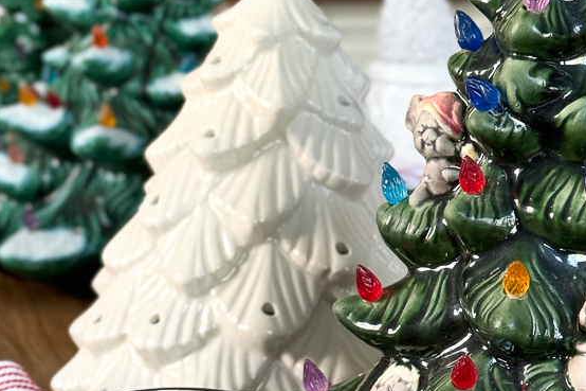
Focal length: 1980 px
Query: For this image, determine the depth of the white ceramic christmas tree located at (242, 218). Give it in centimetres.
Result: Roughly 85.4 cm
